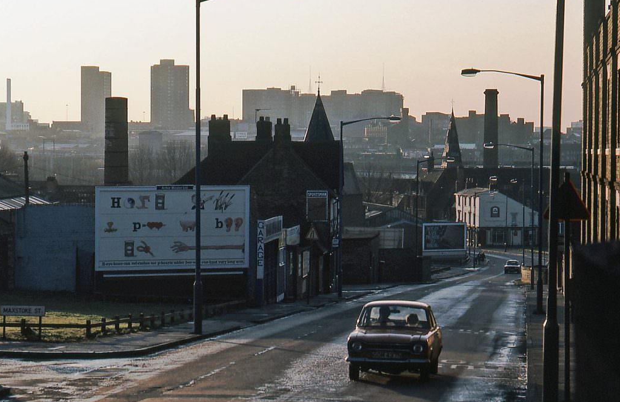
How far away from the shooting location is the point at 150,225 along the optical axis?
44364 mm

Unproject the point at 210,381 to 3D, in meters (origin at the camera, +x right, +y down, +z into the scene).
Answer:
(-2.05, 3.68, 19.11)

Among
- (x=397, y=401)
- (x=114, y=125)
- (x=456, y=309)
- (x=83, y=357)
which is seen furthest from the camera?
(x=114, y=125)

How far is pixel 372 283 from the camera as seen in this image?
77.7 metres

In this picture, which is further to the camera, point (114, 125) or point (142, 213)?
point (114, 125)

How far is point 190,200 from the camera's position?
44125 millimetres

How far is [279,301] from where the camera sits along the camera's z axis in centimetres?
4851

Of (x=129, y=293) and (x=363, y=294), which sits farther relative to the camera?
(x=363, y=294)

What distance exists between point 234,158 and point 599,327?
6367 centimetres

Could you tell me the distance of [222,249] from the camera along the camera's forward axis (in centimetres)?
4461

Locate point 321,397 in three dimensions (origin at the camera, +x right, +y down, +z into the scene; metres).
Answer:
(0.21, 3.59, 17.12)

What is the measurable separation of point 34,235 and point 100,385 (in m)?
33.8

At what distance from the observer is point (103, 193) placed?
4413cm

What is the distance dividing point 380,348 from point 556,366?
4156 mm

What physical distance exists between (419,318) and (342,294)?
38797mm

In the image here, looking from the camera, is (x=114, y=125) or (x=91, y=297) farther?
(x=114, y=125)

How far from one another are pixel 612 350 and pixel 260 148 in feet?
213

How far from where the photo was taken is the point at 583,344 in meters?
8.00

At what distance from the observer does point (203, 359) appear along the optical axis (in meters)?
23.0

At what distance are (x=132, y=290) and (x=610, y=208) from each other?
84.3 ft

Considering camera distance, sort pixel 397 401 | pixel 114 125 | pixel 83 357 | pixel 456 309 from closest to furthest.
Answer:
1. pixel 397 401
2. pixel 83 357
3. pixel 456 309
4. pixel 114 125

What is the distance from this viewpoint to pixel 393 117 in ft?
165

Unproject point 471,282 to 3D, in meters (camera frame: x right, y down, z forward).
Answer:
(13.02, 6.61, 75.61)
